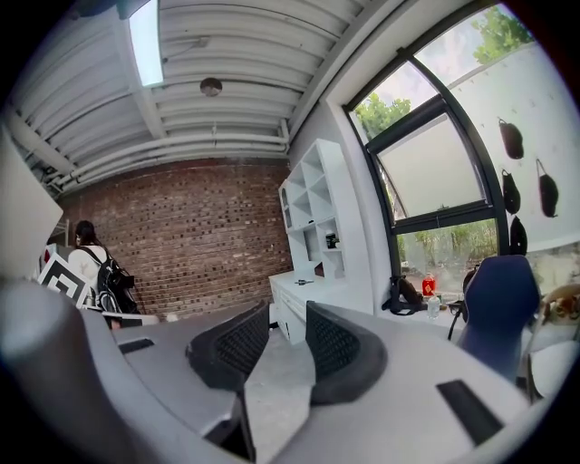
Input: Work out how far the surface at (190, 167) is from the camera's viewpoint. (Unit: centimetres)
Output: 152.4 centimetres
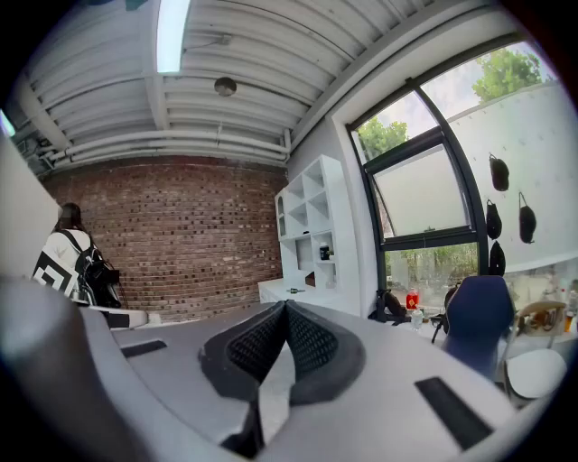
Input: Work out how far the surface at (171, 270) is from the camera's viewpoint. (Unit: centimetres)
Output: 125.0 centimetres
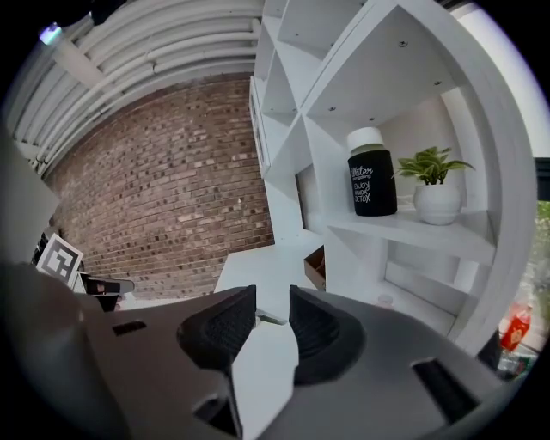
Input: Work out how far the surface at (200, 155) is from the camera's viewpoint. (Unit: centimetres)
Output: 89.4 centimetres
